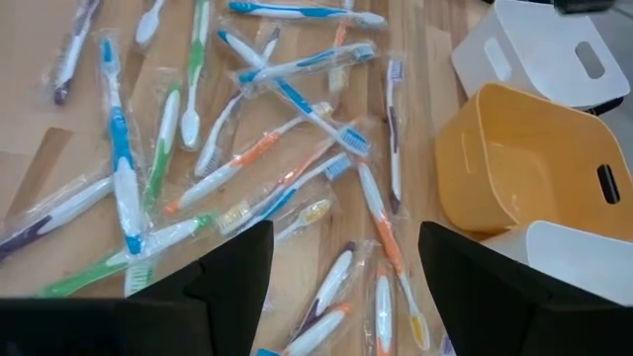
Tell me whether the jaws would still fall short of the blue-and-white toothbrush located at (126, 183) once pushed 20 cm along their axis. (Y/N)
N.

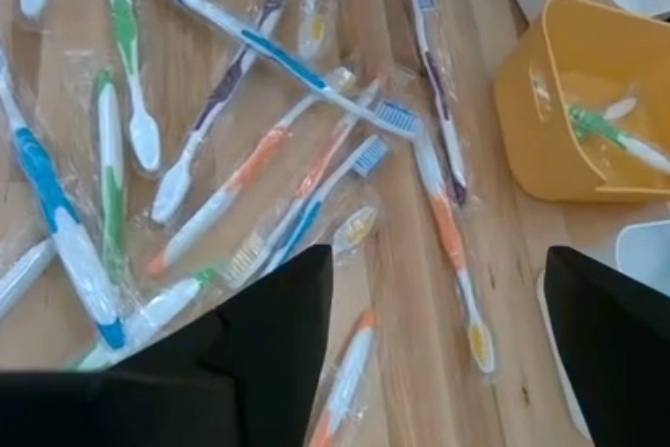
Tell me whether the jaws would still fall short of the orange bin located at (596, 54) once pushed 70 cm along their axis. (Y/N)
N.

